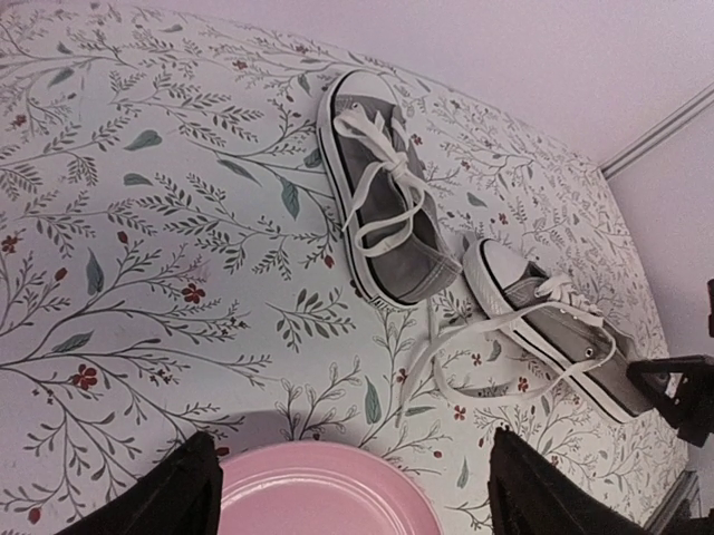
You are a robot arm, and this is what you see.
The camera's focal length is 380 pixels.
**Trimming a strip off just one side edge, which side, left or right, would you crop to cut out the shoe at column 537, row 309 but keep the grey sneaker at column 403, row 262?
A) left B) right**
B) right

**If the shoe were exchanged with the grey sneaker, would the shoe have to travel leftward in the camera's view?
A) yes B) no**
A) yes

